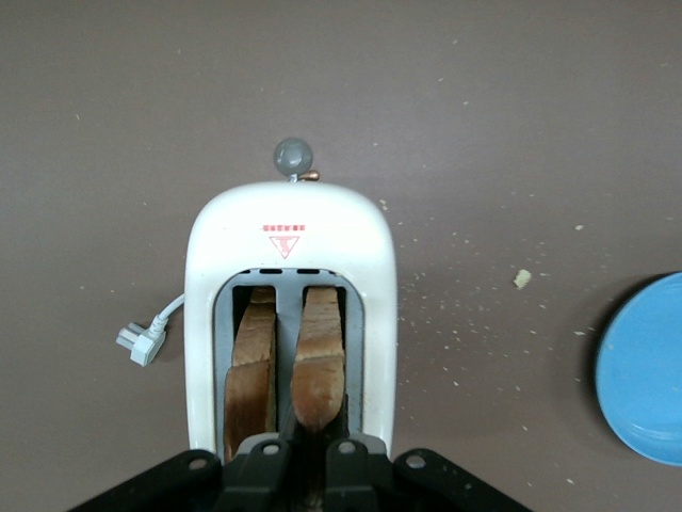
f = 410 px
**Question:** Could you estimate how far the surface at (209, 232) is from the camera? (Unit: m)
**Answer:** about 0.235 meters

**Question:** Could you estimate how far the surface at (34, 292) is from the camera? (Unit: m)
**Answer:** about 0.395 meters

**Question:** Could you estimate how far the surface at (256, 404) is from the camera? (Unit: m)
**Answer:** about 0.182 meters

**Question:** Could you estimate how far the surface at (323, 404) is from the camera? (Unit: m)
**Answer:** about 0.135 meters

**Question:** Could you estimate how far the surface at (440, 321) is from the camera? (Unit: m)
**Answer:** about 0.410 meters

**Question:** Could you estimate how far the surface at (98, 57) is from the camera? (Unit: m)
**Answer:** about 0.374 meters

